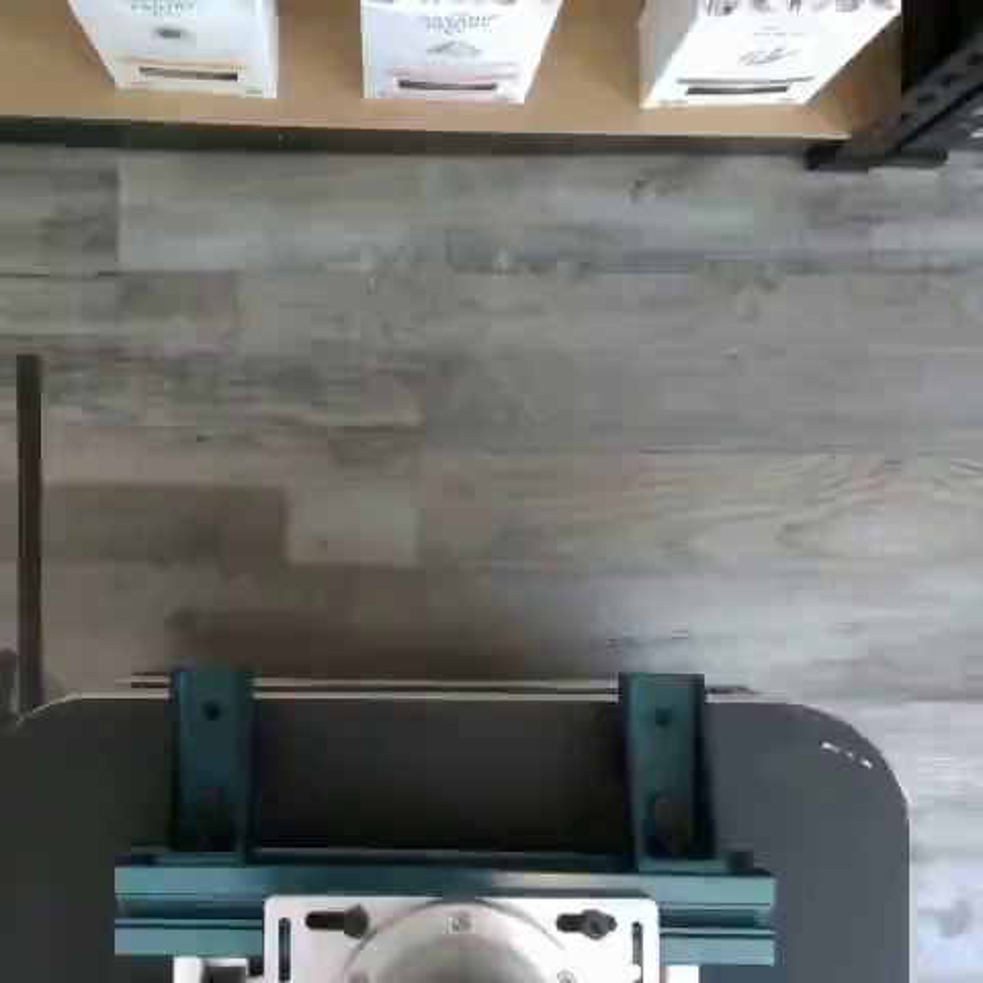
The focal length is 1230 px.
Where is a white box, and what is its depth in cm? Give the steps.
Location: (711, 52)
Edge pixels: (639, 53), (855, 53)
Span in the image = 855 - 639 = 216 px
Actual span: about 14.6 cm
Depth = focal length * actual span / span in the image = 1230 * 14.6 / 216 = 83.1 cm
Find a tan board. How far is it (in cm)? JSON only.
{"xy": [33, 66], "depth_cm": 92.6}
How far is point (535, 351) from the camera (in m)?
0.987
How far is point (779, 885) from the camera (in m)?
0.652
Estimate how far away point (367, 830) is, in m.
0.657
